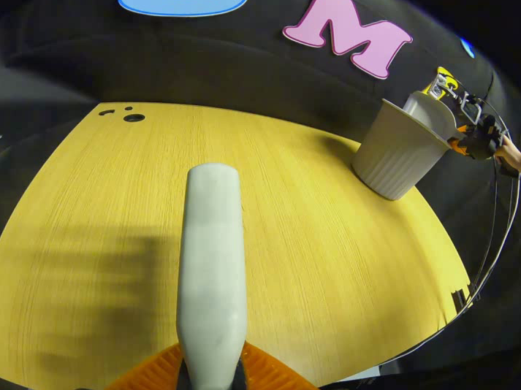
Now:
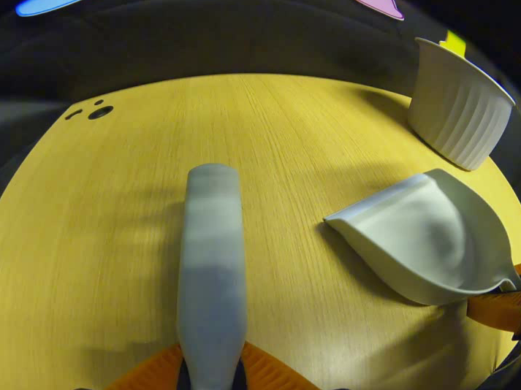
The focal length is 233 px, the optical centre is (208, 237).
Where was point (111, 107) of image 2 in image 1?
[142, 116]
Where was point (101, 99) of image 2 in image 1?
[130, 106]
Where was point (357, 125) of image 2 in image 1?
[314, 161]
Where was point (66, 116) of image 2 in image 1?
[98, 112]
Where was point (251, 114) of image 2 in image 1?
[248, 145]
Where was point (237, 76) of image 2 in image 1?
[237, 113]
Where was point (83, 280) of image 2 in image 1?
[149, 224]
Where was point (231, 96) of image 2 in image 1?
[234, 129]
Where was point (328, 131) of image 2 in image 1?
[295, 163]
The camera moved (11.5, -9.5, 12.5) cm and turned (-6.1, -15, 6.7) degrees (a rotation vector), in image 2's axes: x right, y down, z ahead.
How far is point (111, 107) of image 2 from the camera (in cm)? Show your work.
Same point in image 1: (142, 116)
Lens distortion: too large to triangulate
Depth by eye ≈ 37.2 cm
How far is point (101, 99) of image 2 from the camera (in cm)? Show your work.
Same point in image 1: (130, 106)
Lens distortion: too large to triangulate
Depth by eye ≈ 41.2 cm
